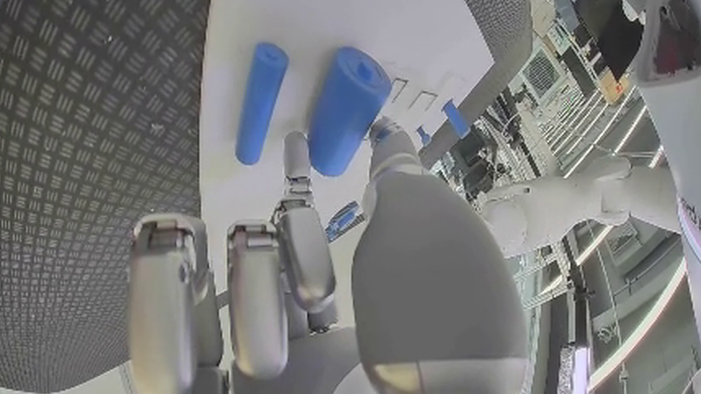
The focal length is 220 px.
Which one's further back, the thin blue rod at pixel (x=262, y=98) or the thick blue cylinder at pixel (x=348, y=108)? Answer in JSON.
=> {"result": "thick blue cylinder"}
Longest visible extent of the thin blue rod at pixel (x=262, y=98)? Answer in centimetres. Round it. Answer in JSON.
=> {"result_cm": 5}
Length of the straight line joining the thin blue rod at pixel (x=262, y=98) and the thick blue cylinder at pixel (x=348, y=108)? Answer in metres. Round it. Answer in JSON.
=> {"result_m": 0.04}
